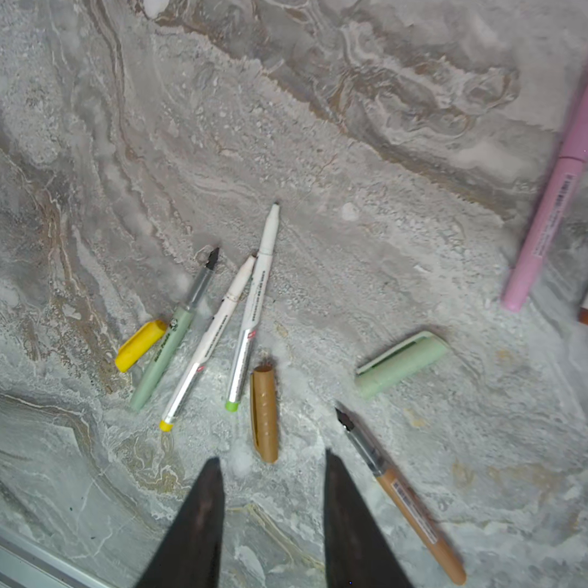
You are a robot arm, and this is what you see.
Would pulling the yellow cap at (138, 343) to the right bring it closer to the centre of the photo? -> Yes
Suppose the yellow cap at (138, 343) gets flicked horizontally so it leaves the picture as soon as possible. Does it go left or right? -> Left
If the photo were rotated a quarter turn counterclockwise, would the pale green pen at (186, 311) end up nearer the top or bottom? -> Bottom
